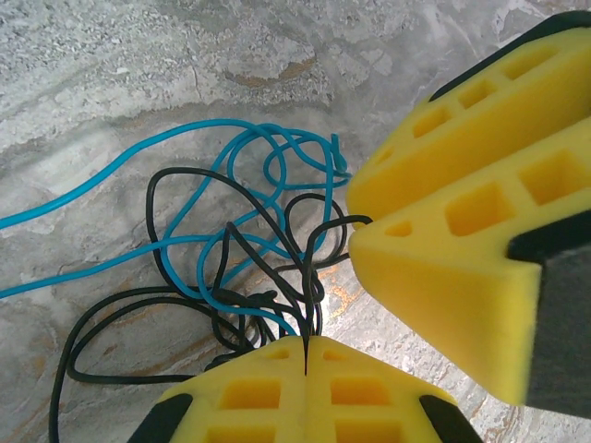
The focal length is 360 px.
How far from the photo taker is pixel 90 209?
0.103 metres

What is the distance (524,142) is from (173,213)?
0.097 metres

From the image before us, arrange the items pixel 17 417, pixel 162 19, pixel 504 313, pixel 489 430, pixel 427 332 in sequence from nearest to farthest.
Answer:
pixel 504 313 → pixel 427 332 → pixel 17 417 → pixel 162 19 → pixel 489 430

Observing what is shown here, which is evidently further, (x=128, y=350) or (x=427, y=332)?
(x=128, y=350)

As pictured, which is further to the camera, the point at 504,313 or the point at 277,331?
the point at 277,331

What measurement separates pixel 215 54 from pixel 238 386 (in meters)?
0.106

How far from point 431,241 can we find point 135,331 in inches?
3.46

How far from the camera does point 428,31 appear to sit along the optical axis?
0.576 feet

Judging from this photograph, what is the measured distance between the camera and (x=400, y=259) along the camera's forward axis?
6.4 centimetres

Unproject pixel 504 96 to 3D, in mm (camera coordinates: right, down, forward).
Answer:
(44, -27, 78)

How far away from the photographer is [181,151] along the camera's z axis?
0.382 ft

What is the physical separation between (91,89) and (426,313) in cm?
10.9

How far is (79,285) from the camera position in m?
0.100

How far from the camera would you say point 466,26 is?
18.9cm

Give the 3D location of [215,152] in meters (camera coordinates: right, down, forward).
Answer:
(-0.028, -0.023, 0.121)

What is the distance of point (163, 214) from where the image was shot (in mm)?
112

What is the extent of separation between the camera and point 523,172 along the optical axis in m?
0.059
